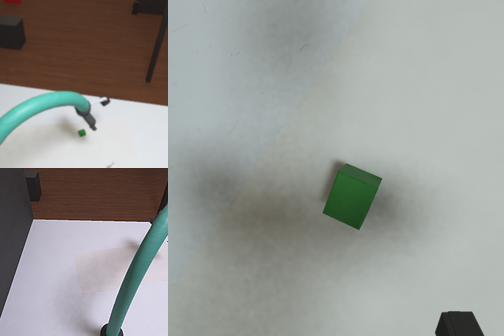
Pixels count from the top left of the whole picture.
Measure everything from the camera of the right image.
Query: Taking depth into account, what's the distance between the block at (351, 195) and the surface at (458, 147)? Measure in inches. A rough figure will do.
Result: Approximately 3 in.
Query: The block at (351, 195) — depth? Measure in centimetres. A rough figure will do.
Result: It's about 22 cm away.
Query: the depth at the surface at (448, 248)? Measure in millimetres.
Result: Estimated at 231 mm.
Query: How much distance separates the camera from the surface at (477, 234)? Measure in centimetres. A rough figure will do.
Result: The depth is 22 cm.
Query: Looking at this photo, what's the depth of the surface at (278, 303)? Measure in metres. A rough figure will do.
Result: 0.28 m or so.
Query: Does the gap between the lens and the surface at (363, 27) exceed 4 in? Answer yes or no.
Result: Yes
